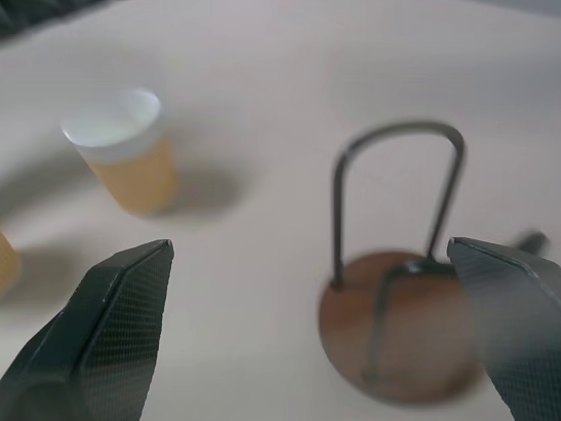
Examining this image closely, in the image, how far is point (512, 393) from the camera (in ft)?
0.254

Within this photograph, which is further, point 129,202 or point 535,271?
point 129,202

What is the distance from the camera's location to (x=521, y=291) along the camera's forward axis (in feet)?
0.247

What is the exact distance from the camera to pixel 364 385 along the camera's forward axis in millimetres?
225

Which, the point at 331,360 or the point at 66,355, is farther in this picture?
the point at 331,360

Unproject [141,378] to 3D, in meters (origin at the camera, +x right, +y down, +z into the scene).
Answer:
(-0.027, 0.032, 0.076)

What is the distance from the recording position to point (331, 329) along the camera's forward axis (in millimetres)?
252

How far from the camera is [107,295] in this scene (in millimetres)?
68

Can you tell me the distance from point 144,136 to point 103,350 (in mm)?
254

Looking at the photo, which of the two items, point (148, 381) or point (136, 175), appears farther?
point (136, 175)

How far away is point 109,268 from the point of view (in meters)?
0.076

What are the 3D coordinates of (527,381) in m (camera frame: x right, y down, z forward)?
(0.045, 0.031, 0.073)

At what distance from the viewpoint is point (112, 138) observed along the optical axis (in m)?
0.291

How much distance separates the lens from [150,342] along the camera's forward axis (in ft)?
0.271

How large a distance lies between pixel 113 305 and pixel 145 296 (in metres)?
0.014

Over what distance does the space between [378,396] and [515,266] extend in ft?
0.559

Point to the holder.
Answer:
[401,327]

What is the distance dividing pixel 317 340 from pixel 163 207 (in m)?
0.178
